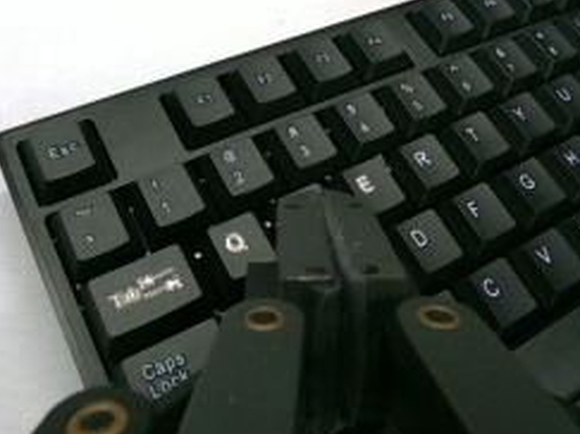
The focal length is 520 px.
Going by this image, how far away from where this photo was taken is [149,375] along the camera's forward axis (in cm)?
10.7

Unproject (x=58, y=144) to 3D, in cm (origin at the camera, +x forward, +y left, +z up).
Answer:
(12.4, 5.7, 1.8)

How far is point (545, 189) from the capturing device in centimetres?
14.3

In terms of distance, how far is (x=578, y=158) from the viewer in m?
0.15

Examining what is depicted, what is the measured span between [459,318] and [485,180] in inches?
3.52

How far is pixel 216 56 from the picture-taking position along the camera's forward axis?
0.17 meters

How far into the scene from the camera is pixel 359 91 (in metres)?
0.15

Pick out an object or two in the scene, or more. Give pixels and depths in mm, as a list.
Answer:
- keyboard (509, 137): 153 mm

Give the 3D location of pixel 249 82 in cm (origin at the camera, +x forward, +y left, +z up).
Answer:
(14.1, 1.1, 3.7)

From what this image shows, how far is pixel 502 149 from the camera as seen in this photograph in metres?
0.15

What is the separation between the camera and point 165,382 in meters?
0.11

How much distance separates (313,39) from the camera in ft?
0.50

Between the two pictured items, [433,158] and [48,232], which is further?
[433,158]

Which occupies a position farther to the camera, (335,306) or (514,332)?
(514,332)

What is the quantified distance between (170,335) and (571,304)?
0.10 meters

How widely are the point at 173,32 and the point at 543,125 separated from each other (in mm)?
122

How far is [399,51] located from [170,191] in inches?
3.20

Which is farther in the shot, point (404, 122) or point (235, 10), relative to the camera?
point (235, 10)
